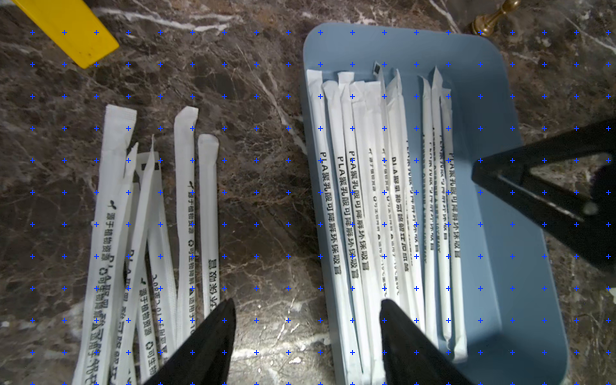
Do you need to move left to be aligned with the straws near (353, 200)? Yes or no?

no

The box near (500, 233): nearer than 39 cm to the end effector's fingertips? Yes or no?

yes

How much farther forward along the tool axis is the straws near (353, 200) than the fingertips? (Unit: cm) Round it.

Close to 9 cm.

